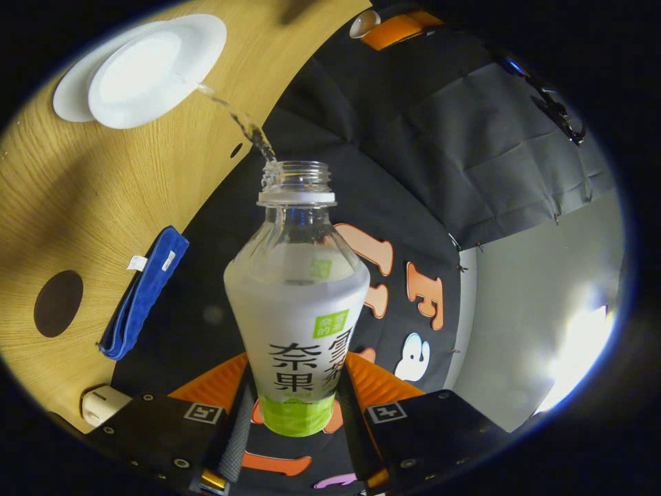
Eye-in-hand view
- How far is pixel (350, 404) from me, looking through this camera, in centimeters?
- 7.4 cm or so.
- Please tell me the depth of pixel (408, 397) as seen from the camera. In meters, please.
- I'd say 0.067 m.
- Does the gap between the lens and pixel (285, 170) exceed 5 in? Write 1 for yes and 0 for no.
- 0
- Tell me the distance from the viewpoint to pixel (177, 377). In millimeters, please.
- Roughly 317 mm.
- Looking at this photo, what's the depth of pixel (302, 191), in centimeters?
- Maybe 7.4 cm.
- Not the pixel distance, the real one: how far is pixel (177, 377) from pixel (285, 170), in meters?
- About 0.537 m apart.
